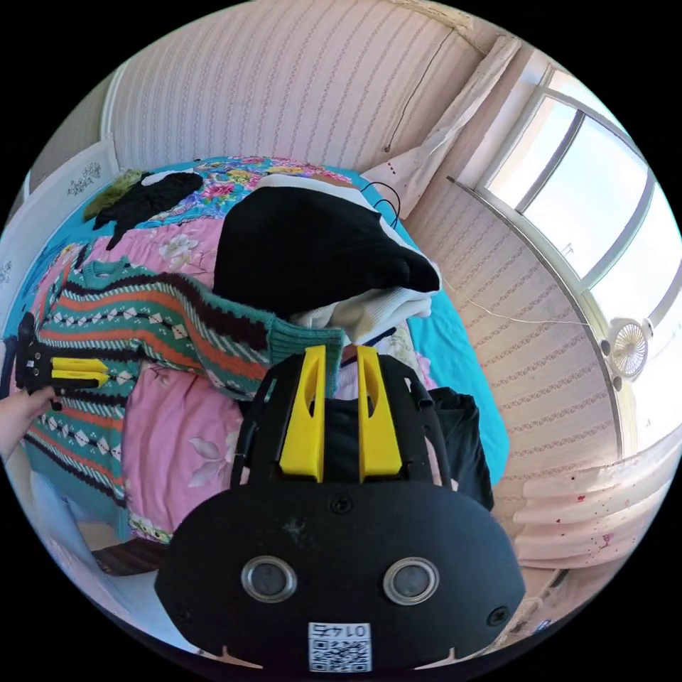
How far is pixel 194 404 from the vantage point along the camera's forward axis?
12.16 inches

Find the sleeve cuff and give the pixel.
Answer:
(305, 344)

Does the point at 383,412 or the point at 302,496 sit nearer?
the point at 302,496

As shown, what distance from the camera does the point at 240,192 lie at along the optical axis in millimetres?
681

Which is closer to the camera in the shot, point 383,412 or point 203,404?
point 383,412

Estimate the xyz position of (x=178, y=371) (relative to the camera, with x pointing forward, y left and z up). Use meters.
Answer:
(0.317, 0.324, -0.046)

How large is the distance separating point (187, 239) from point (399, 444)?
0.753m

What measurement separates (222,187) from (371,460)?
1.186 metres

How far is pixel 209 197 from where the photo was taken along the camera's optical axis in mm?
628

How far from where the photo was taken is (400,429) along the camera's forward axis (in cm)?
7.0

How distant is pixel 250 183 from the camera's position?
0.743 m

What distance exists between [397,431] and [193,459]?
0.386 metres

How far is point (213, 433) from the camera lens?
0.301 metres

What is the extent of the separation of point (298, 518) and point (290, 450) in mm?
26

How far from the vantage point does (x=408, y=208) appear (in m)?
1.411

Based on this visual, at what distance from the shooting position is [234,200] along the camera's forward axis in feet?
2.105

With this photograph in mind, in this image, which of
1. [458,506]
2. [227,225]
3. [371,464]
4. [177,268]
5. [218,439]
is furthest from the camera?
[177,268]

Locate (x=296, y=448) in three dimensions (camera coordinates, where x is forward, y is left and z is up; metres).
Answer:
(0.065, 0.016, -0.035)
